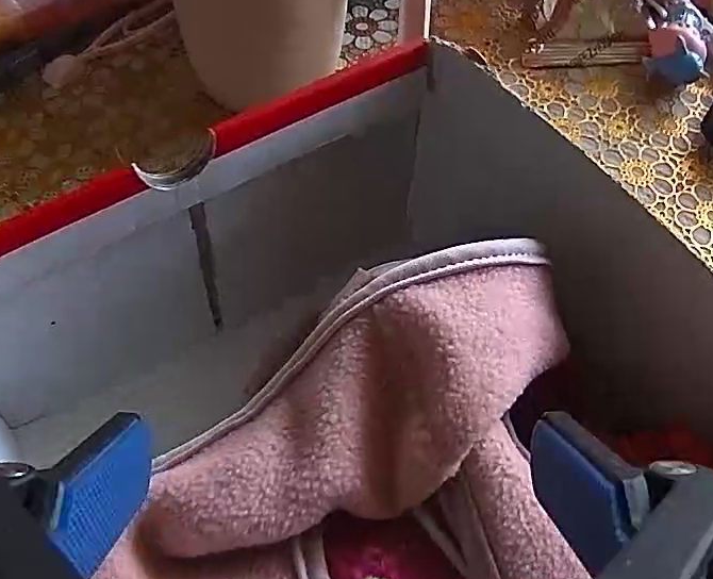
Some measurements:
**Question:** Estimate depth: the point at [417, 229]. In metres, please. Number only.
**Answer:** 0.350

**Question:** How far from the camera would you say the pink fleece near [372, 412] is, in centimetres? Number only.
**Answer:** 21.4

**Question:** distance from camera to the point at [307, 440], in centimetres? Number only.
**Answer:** 20.8

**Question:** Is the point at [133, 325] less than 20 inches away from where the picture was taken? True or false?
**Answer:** True

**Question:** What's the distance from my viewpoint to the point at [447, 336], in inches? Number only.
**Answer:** 8.4

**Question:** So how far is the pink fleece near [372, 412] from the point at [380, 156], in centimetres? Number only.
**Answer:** 13.0

